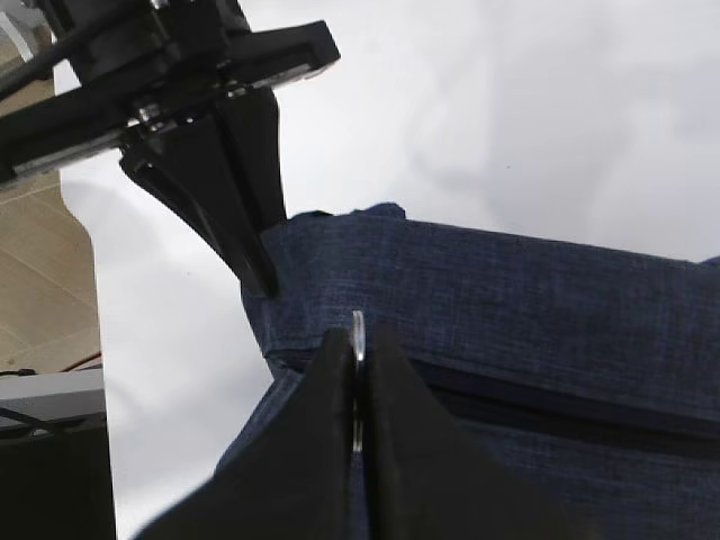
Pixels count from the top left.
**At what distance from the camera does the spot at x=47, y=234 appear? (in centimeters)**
About 163.0 centimeters.

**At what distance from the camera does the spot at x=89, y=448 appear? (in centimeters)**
About 64.9 centimeters.

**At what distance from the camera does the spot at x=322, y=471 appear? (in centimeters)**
About 6.8 centimeters.

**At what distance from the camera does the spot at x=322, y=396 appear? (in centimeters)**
About 8.8 centimeters.

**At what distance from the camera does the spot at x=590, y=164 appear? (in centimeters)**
About 41.1 centimeters.

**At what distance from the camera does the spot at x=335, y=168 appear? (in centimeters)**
About 44.9 centimeters.

